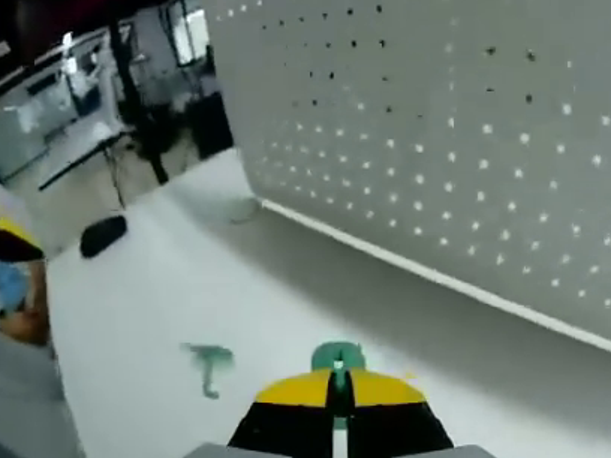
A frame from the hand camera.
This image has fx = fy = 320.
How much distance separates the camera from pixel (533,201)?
17.1 cm
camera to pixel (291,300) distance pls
30.0 cm
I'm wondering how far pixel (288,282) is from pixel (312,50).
22.1 cm
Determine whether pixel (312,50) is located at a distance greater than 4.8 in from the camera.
yes
